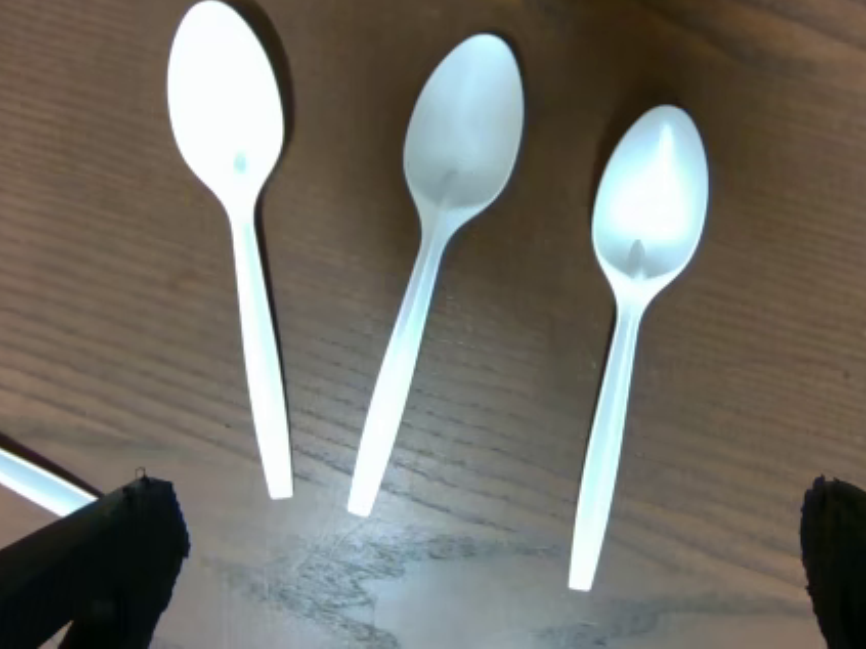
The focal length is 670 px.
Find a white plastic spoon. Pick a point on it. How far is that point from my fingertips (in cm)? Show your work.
Where the fingertips would meet: pixel (477, 517), depth: about 9.5 cm
White plastic spoon: pixel (222, 87), depth: about 22.2 cm
Ahead = object depth - fingertip depth = 22.2 - 9.5 = 12.7 cm
Right of the fingertips: about -8.7 cm
Down from the fingertips: about -9.9 cm
Distance = sqrt(ahead^2 + right^2 + down^2) = sqrt(12.7^2 + (-8.7)^2 + (-9.9)^2) = 18.3 cm
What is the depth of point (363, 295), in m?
0.233
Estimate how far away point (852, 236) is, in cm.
23.5
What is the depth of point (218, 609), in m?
0.233
